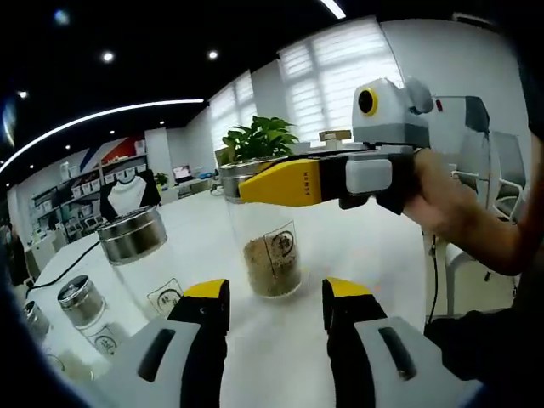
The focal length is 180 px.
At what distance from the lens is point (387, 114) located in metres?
0.117

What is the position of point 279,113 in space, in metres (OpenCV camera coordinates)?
(0.022, -1.395, 2.573)

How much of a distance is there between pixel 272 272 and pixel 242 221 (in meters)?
0.050

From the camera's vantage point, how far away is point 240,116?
10.391ft

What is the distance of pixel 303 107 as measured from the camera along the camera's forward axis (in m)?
2.298

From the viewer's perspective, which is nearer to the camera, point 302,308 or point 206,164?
point 302,308

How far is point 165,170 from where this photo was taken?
4.258m

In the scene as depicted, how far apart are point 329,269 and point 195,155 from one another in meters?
5.278

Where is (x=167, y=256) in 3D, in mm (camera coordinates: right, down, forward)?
(-76, 37, 103)

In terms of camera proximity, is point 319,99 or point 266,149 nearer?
point 266,149

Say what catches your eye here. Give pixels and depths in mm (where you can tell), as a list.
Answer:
- white table (374, 246): 219 mm
- clear seasoning bottle (270, 255)
- potted plant (259, 140): 804 mm

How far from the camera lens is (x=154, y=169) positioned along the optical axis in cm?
399.9

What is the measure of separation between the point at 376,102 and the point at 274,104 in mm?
2865

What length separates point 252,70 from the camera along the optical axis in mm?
2586

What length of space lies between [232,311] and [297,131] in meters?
2.634

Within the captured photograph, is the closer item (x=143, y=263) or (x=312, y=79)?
(x=143, y=263)

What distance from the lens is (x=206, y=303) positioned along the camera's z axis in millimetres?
78

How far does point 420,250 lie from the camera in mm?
175
